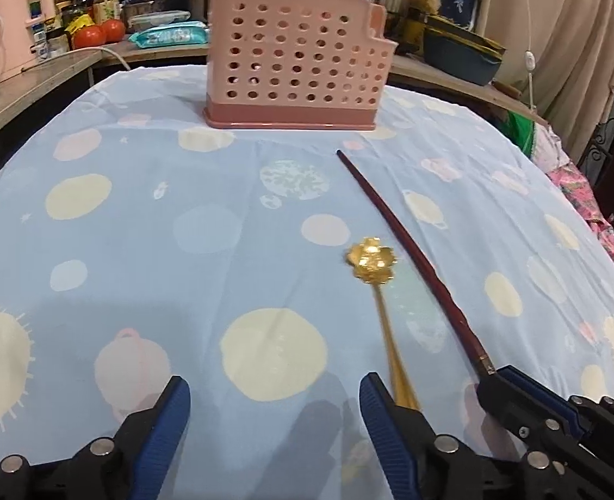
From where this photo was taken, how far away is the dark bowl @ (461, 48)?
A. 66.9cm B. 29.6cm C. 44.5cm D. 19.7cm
A. 66.9cm

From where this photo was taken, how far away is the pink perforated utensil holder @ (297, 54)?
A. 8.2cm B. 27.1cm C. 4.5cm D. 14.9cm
B. 27.1cm

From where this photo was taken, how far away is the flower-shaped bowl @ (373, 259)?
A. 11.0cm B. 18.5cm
B. 18.5cm

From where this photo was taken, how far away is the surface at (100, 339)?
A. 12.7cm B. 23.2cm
A. 12.7cm

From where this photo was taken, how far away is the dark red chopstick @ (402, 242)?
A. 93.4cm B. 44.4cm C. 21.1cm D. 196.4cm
C. 21.1cm

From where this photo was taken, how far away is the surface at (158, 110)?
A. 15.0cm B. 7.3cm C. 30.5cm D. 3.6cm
C. 30.5cm

